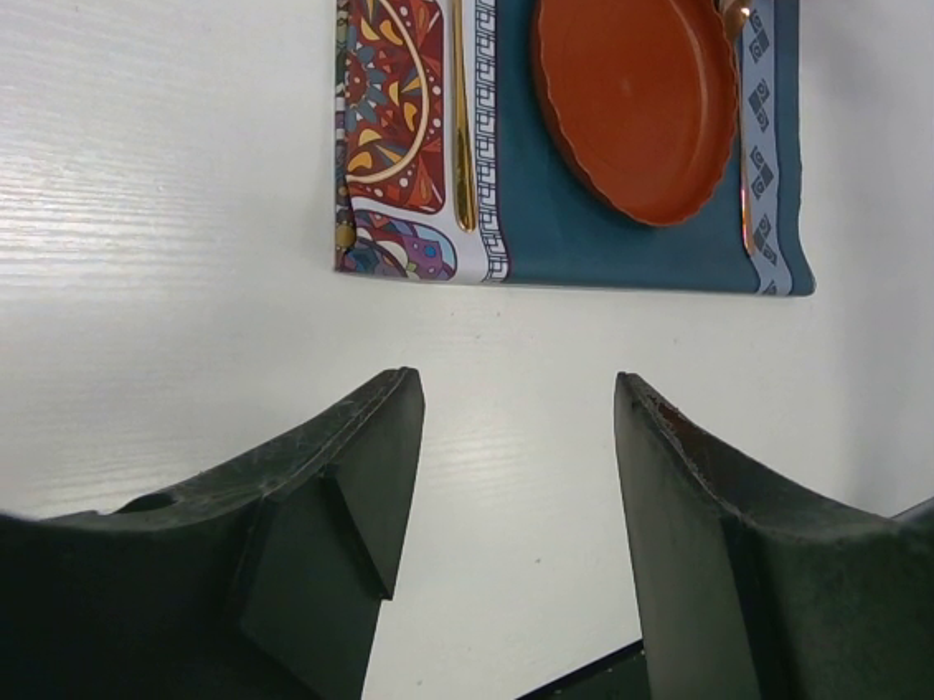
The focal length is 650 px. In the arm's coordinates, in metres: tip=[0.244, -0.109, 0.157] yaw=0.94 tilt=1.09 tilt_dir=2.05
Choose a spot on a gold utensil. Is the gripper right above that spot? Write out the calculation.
Gold utensil: pixel (459, 192)
Going straight down, the gripper lands at: (290, 357)
Offset right in the image ≈ 0.077 m
Offset up in the image ≈ 0.078 m
Image right, in the arm's axes = (cos(yaw), sin(yaw)) = (cos(0.94), sin(0.94)) = (0.590, 0.808)
Image up, in the arm's axes = (-sin(yaw), cos(yaw)) = (-0.808, 0.590)
Move = offset right * image right + offset up * image up = 0.077 * (0.590, 0.808) + 0.078 * (-0.808, 0.590) = (-0.018, 0.108) m
New position = tip + move = (0.244, -0.109) + (-0.018, 0.108) = (0.226, -0.001) m
Distance to move = sqrt((-0.018)^2 + 0.108^2) = 0.109 m
Lined up (within 0.02 m)? 0.109 >= 0.02, so no
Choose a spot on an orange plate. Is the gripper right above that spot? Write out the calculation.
Orange plate: pixel (636, 76)
Going straight down, the gripper lands at: (290, 357)
Offset right in the image ≈ 0.206 m
Offset up in the image ≈ 0.169 m
Image right, in the arm's axes = (cos(yaw), sin(yaw)) = (cos(0.94), sin(0.94)) = (0.590, 0.808)
Image up, in the arm's axes = (-sin(yaw), cos(yaw)) = (-0.808, 0.590)
Move = offset right * image right + offset up * image up = 0.206 * (0.590, 0.808) + 0.169 * (-0.808, 0.590) = (-0.015, 0.266) m
New position = tip + move = (0.244, -0.109) + (-0.015, 0.266) = (0.229, 0.157) m
Distance to move = sqrt((-0.015)^2 + 0.266^2) = 0.266 m
Lined up (within 0.02 m)? 0.266 >= 0.02, so no
